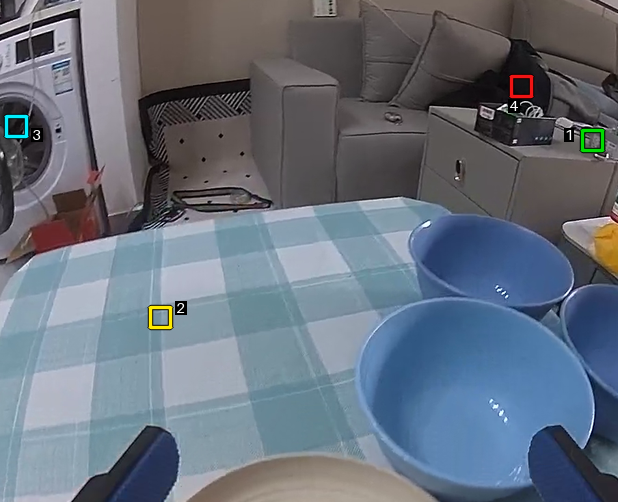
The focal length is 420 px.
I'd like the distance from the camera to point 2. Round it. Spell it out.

forty-four centimetres

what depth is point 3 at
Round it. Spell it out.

one hundred eighteen centimetres

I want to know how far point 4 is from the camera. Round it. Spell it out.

one hundred forty-eight centimetres

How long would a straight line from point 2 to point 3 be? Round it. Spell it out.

one hundred twenty-seven centimetres

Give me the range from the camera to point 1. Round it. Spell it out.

ninety-five centimetres

